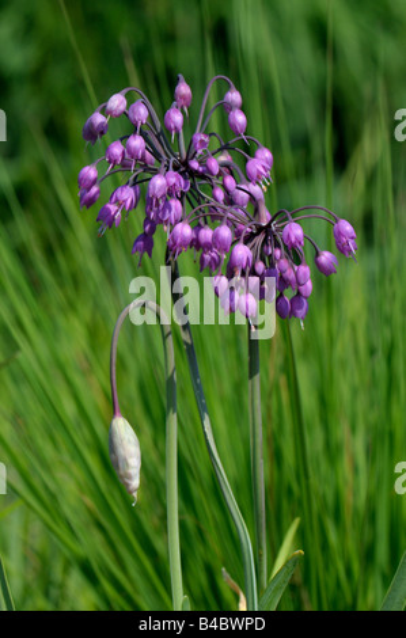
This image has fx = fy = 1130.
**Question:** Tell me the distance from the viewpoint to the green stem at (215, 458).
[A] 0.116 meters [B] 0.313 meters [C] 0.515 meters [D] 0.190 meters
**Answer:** [B] 0.313 meters

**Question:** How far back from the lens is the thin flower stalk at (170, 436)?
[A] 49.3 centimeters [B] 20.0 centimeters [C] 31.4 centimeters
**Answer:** [C] 31.4 centimeters

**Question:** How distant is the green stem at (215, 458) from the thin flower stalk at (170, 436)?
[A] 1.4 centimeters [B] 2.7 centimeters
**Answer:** [A] 1.4 centimeters

